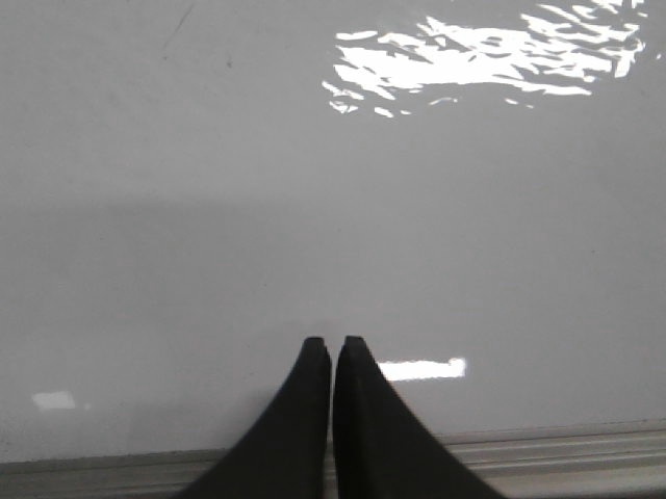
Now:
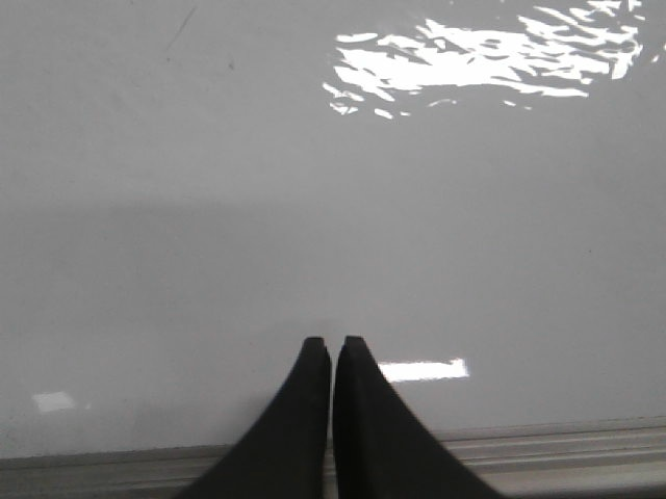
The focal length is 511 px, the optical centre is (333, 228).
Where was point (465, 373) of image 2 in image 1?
[464, 373]
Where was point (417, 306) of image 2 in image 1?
[419, 306]
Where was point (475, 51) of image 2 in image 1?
[476, 49]
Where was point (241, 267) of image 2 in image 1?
[240, 268]
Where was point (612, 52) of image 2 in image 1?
[615, 50]
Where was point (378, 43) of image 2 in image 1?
[378, 40]
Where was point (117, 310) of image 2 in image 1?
[113, 311]
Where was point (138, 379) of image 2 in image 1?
[136, 382]
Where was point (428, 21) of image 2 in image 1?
[428, 18]
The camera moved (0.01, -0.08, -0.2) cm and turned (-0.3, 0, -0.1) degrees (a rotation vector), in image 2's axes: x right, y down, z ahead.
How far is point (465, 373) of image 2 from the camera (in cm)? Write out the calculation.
Same point in image 1: (464, 373)
Lens distortion: small
Without the rotation = (464, 373) rotated by (0.3, 0, 0.1) degrees = (464, 370)
Disparity in y = 370 - 373 = -3 px, too small to triangulate
Depth ≈ 14.4 cm
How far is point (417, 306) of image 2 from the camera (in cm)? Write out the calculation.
Same point in image 1: (419, 306)
Lens distortion: small
Without the rotation = (419, 306) rotated by (0.3, 0, 0.1) degrees = (419, 303)
Disparity in y = 303 - 306 = -3 px, too small to triangulate
Depth ≈ 14.6 cm
